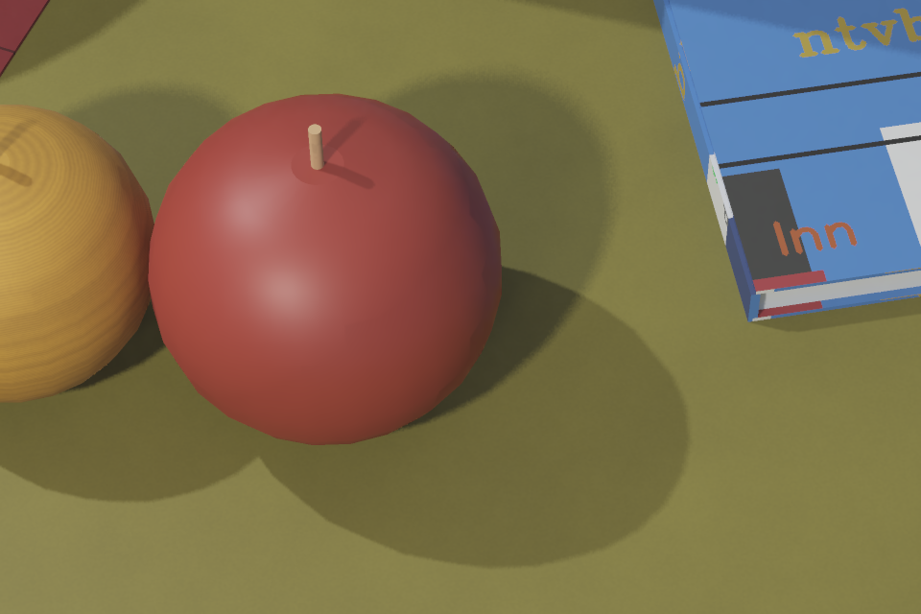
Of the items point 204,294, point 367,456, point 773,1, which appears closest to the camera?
point 204,294

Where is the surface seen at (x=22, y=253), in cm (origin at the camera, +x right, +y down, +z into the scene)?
(-8.4, -1.0, 53.7)

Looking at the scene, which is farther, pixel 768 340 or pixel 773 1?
pixel 773 1

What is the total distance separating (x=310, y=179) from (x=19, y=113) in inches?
2.63

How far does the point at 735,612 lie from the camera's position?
0.546 m

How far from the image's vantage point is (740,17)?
626mm

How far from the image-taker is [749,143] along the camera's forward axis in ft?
1.981

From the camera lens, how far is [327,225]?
525 mm

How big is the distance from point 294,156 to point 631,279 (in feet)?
0.311

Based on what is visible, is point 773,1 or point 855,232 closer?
point 855,232

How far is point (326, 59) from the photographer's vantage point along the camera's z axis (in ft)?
2.079

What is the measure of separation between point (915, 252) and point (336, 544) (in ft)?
0.446

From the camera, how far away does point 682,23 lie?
0.625 metres

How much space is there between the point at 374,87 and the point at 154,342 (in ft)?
0.272

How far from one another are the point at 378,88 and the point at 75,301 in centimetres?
11.3

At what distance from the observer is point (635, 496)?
1.844 feet

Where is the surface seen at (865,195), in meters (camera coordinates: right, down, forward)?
(0.086, -0.024, 0.595)

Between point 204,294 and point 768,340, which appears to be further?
point 768,340

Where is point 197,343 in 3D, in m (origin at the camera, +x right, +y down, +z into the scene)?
(-0.050, 0.007, 0.536)

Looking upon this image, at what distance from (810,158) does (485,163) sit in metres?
0.070

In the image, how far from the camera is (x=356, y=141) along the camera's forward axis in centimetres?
53.6

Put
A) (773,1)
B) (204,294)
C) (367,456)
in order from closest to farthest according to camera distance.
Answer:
(204,294)
(367,456)
(773,1)

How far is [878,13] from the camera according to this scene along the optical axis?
626 mm
